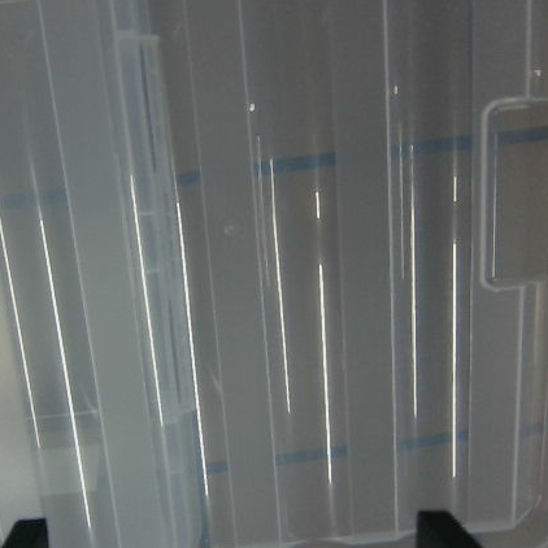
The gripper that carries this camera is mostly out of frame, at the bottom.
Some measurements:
Along the tool axis, the lid sits beyond the tool tip by 135 millimetres.
